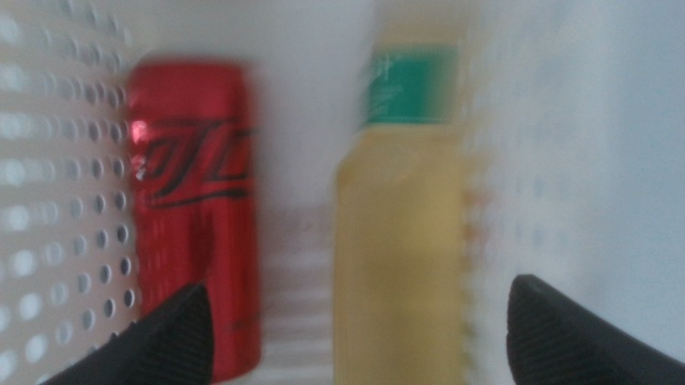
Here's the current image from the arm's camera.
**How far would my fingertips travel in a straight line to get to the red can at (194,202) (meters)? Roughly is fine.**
0.12 m

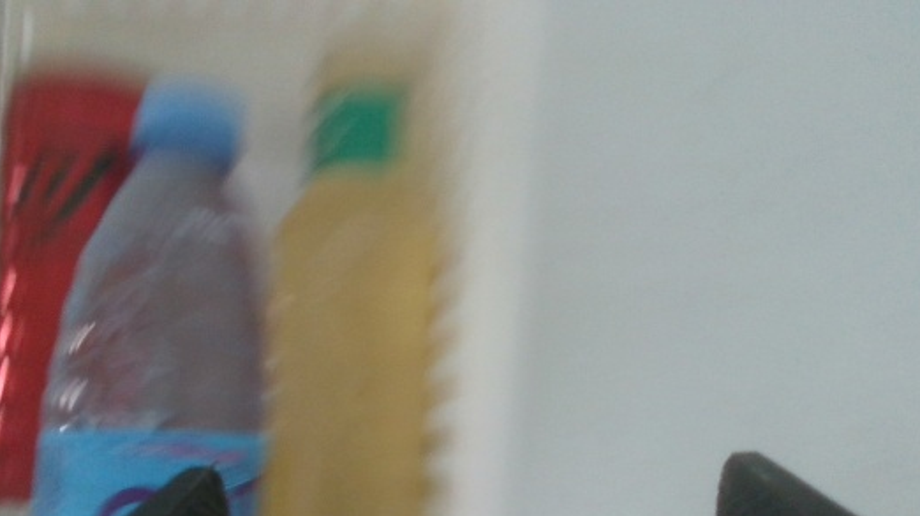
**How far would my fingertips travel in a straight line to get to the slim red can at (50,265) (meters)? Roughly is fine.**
0.23 m

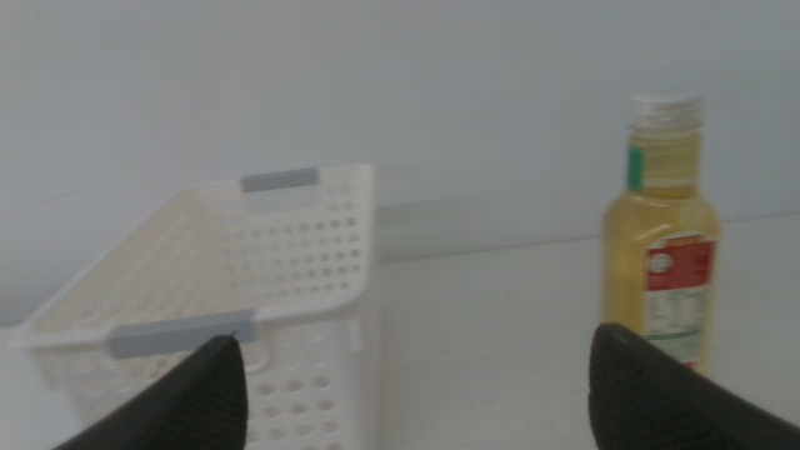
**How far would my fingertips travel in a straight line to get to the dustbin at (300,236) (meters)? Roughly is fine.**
0.44 m

